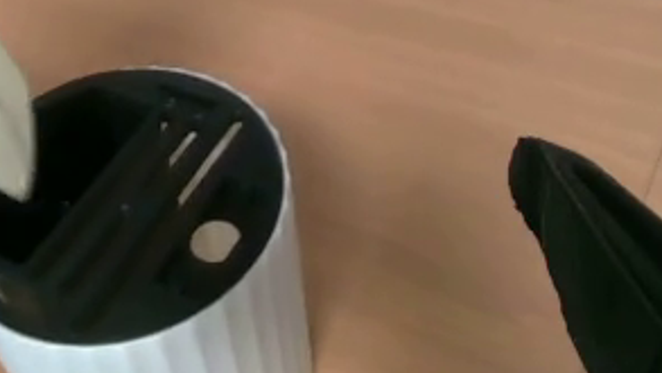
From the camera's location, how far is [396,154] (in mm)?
602

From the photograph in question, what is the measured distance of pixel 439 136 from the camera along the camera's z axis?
61.4cm

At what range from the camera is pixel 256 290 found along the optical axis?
301 mm

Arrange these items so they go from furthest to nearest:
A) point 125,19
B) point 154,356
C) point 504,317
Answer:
point 125,19
point 504,317
point 154,356

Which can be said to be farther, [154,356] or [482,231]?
[482,231]

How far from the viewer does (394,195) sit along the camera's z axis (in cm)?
57.6

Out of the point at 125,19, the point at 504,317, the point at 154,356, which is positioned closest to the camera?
the point at 154,356

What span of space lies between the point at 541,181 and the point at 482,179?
0.46 m

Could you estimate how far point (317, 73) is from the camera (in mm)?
669

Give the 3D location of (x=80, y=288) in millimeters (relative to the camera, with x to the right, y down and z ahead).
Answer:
(-100, 41, 281)

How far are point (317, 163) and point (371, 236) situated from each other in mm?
79

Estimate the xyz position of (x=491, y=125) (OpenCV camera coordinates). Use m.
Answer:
(0.126, -0.050, 0.627)

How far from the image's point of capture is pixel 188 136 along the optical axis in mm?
339

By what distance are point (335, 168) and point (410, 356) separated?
166 millimetres

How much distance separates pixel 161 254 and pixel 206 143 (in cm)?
6.3

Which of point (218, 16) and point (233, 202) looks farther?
point (218, 16)

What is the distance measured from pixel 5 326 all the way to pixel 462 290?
33.5 cm

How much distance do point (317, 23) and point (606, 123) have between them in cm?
26.6

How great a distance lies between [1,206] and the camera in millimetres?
307

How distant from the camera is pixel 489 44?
2.245 feet

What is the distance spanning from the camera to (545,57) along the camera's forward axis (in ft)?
2.18

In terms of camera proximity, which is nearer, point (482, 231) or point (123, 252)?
point (123, 252)

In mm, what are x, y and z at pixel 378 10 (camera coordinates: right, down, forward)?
(43, -169, 716)
